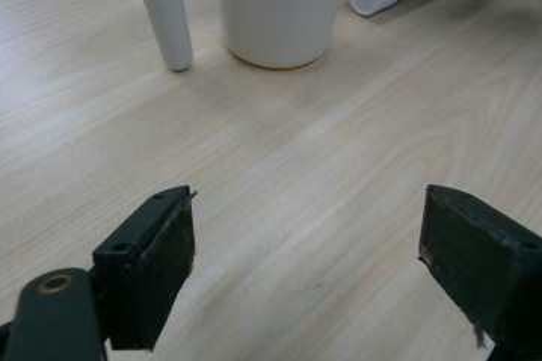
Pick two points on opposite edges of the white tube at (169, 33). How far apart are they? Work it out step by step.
Physical size ~ 1.7 cm
Endpoints: (156, 37), (187, 30)
Apparent size = sqrt((187 - 156)**2 + (37 - 30)**2) = 32 px
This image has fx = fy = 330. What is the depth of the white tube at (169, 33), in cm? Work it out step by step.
Depth = focal length * physical size / apparent size = 330 * 1.7 / 32 = 17.5 cm
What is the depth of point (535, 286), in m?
0.064
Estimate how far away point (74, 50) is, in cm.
20.0
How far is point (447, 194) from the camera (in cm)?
9.1
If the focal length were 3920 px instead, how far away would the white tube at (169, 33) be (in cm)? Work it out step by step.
Depth = focal length * physical size / apparent size = 3920 * 1.7 / 32 = 208.2 cm
